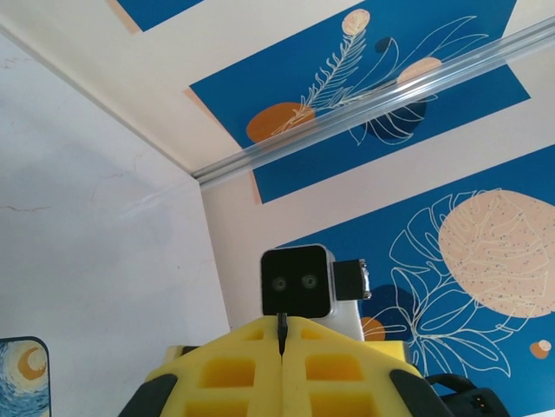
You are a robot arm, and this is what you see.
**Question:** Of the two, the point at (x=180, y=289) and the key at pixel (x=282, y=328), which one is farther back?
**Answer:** point at (x=180, y=289)

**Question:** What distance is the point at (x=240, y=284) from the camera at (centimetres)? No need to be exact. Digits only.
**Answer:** 76

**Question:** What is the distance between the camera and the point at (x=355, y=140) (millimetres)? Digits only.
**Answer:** 799

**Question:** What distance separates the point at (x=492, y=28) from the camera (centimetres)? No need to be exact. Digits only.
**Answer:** 69

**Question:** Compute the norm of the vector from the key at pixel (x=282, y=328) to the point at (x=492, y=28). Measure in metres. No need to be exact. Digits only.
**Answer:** 0.85

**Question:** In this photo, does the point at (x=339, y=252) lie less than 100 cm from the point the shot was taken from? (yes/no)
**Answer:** yes

